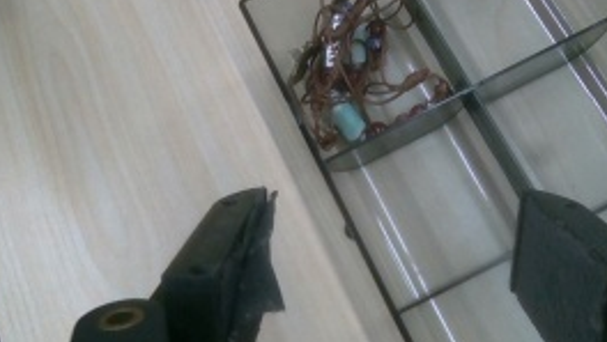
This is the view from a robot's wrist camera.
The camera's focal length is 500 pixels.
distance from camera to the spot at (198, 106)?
Roughly 226 millimeters.
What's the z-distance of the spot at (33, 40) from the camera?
Roughly 251 millimeters.
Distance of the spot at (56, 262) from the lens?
Roughly 221 millimeters.
